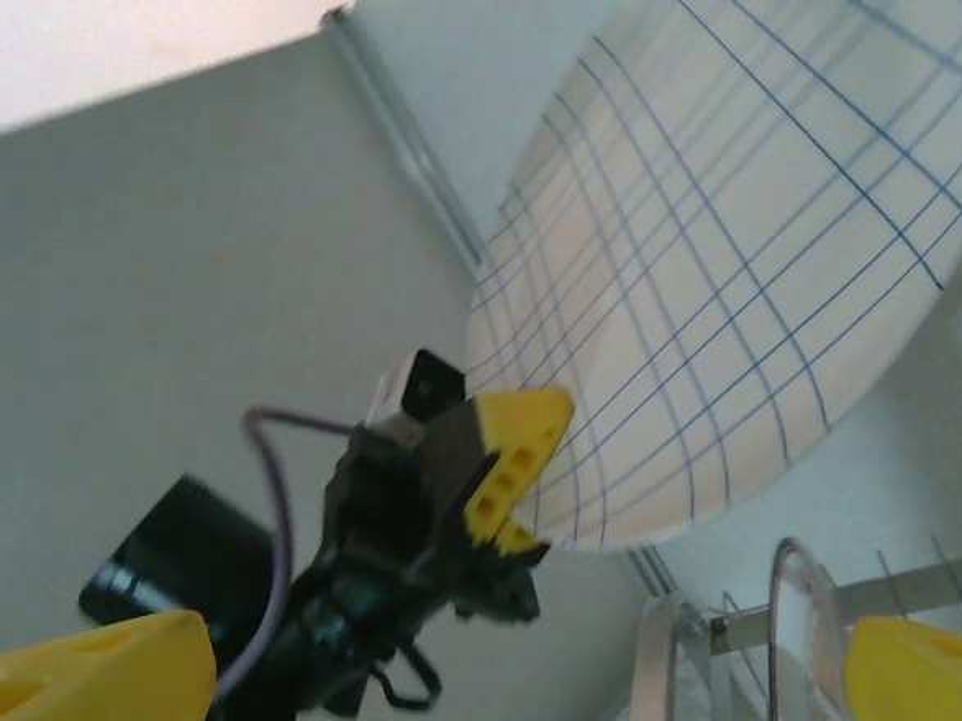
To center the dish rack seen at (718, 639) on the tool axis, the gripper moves 12 centimeters right and 23 centimeters down.
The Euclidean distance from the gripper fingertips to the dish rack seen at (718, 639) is 35 centimeters.
